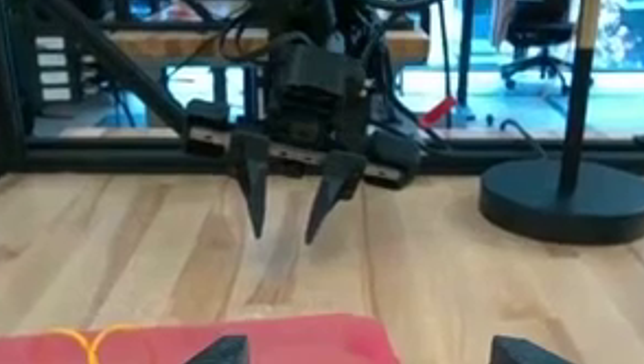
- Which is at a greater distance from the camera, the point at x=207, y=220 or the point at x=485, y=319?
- The point at x=207, y=220
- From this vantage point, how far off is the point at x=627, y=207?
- 23.2 in
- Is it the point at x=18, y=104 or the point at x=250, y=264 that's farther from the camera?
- The point at x=18, y=104
